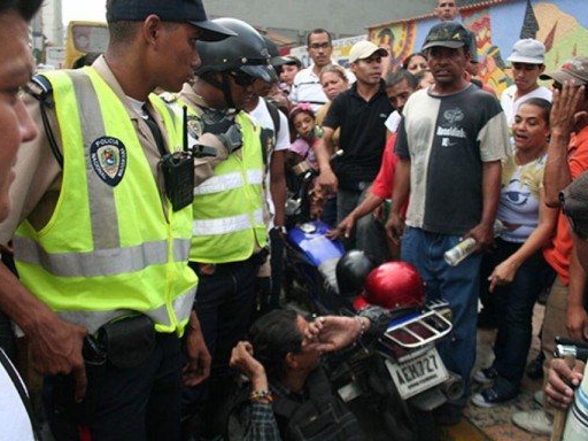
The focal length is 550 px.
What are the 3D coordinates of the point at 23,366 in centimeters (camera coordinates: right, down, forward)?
(-149, 81, 303)

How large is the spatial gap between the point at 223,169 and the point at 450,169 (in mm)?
1269

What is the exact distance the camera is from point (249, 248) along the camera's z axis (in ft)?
9.15

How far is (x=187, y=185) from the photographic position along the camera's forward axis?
1.93 metres

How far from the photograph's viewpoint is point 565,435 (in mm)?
1376

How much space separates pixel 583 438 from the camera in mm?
1270

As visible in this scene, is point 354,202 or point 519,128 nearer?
point 519,128

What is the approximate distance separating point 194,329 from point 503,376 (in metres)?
1.96

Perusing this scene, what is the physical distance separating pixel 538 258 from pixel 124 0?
2507mm

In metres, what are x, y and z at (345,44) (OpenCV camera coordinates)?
(1.25, -4.31, 13.35)

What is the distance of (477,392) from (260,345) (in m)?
1.59

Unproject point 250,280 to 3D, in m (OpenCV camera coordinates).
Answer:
(-0.23, 0.32, 2.90)

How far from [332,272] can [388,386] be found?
104 centimetres

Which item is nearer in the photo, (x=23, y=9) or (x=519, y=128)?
(x=23, y=9)

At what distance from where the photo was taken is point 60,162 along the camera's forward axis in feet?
5.18

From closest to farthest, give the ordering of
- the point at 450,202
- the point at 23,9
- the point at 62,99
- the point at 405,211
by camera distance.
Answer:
the point at 23,9 < the point at 62,99 < the point at 450,202 < the point at 405,211

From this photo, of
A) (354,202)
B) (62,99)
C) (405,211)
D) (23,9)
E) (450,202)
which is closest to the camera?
(23,9)

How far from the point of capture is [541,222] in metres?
2.92

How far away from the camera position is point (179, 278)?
1889 millimetres

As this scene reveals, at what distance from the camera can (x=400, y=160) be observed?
3445 millimetres

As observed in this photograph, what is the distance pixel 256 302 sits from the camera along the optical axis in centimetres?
316

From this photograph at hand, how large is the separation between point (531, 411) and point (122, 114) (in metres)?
2.68

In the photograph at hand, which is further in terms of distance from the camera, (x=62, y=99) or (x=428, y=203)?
(x=428, y=203)
